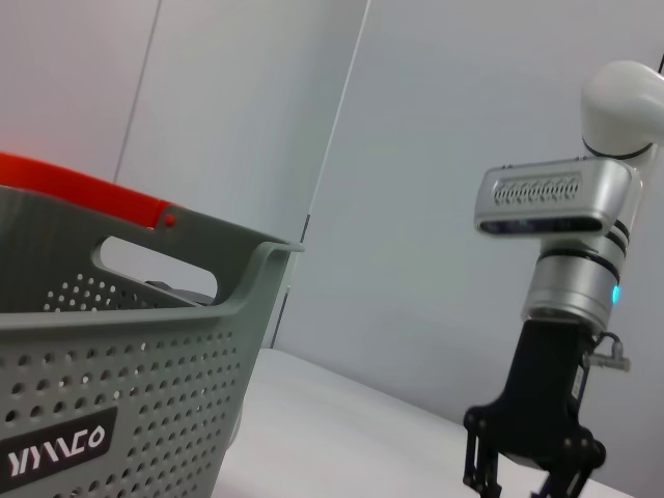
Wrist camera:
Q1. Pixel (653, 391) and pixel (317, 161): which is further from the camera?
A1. Between pixel (653, 391) and pixel (317, 161), the greater distance from the camera belongs to pixel (317, 161).

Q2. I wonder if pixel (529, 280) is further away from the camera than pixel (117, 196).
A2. yes

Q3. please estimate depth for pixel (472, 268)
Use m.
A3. Looking through the camera, pixel (472, 268) is about 0.863 metres away.

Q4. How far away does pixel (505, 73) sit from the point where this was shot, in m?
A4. Seen from the camera, pixel (505, 73) lies at a depth of 0.856 metres.

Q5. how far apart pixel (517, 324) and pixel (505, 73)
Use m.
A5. A straight line from pixel (517, 324) to pixel (505, 73) would be 0.337 metres long.

